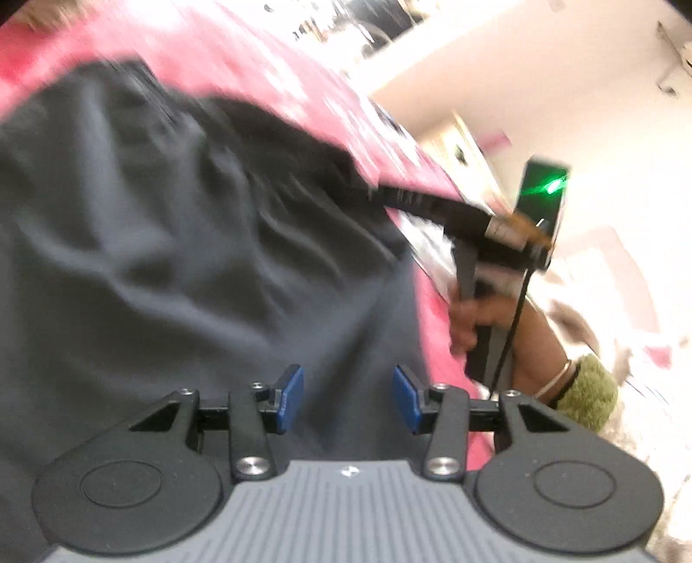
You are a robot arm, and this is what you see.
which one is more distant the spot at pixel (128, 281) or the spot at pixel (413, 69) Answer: That would be the spot at pixel (413, 69).
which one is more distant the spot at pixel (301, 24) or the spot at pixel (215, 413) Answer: That would be the spot at pixel (301, 24).
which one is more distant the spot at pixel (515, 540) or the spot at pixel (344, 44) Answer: That would be the spot at pixel (344, 44).
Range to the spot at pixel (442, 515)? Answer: I'd estimate 4.6 cm.
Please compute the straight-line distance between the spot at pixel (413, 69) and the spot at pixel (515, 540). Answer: About 175.4 cm.
